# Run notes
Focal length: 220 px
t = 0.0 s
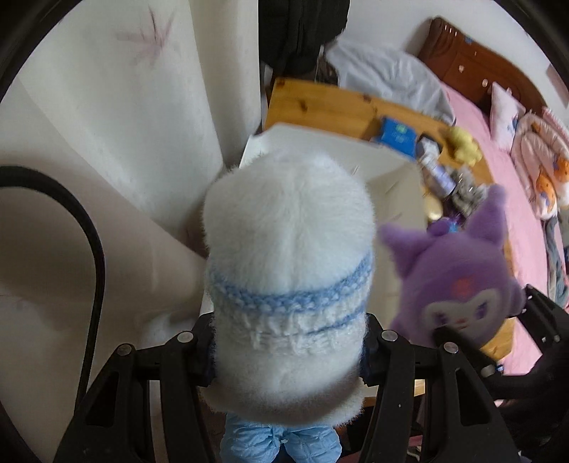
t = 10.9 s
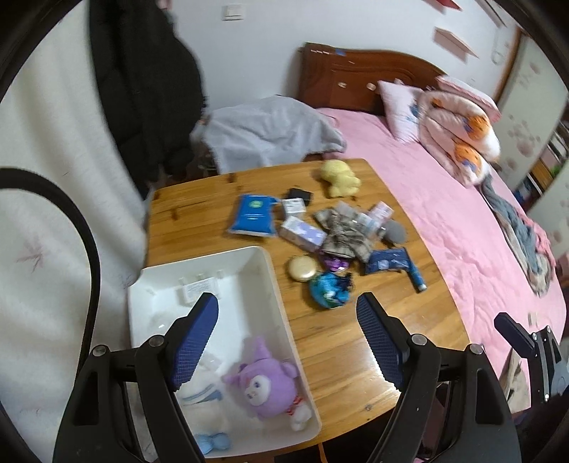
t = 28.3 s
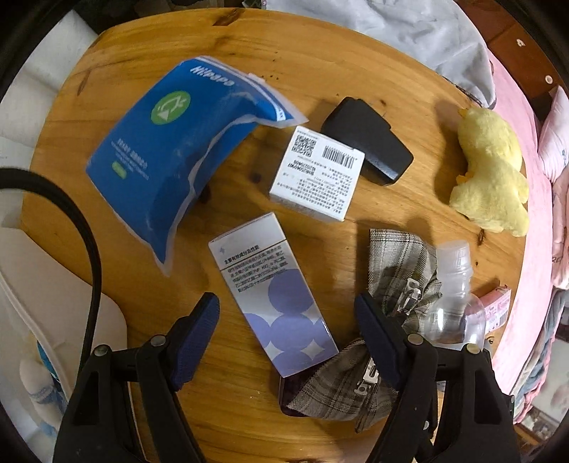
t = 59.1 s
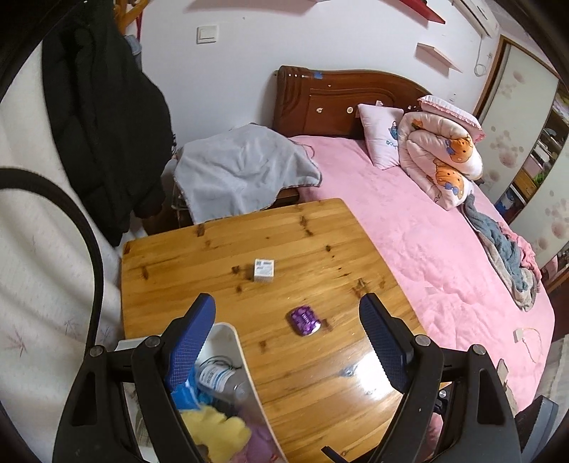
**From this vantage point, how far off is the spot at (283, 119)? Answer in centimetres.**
90.7 cm.

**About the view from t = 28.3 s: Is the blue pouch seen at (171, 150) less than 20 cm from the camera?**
Yes.

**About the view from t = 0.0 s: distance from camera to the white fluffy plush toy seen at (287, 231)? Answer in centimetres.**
5.4 cm.

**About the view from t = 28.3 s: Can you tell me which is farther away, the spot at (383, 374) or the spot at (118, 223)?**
The spot at (118, 223).

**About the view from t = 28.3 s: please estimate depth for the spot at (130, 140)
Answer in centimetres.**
8.4 cm.

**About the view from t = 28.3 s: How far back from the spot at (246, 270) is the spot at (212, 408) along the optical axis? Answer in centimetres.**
2.3 cm.

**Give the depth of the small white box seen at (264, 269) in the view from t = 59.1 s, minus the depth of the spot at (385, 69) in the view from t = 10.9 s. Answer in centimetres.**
-37.0 cm.

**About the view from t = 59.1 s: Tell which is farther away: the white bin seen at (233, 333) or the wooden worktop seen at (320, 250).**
The wooden worktop.

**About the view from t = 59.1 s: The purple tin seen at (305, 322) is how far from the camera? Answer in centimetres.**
37.9 cm.

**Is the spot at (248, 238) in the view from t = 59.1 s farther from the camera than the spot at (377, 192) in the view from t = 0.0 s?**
Yes.

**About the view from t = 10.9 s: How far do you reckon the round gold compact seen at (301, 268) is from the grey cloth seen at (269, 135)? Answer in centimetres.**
57.7 cm.

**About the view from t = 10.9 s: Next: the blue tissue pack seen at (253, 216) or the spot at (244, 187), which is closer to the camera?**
The blue tissue pack seen at (253, 216).

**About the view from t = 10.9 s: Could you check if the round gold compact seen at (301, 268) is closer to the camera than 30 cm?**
No.

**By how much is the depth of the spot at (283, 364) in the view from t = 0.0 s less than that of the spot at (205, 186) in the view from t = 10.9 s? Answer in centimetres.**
44.1 cm.

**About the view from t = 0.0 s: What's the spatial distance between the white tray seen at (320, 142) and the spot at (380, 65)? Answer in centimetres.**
63.6 cm.

